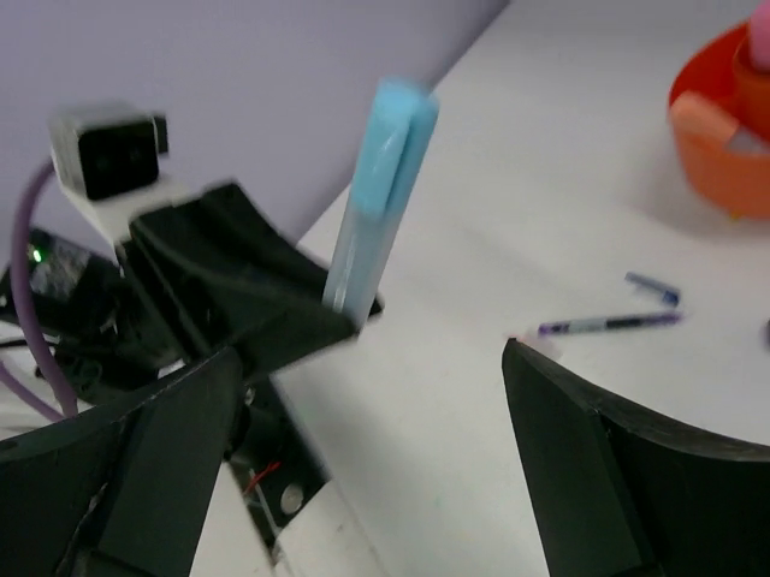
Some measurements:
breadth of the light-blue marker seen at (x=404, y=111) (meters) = 0.021
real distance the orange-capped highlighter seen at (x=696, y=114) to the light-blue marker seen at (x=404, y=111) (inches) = 11.5
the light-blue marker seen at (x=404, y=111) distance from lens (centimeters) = 15.1
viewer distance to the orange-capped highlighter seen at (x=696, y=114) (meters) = 0.336
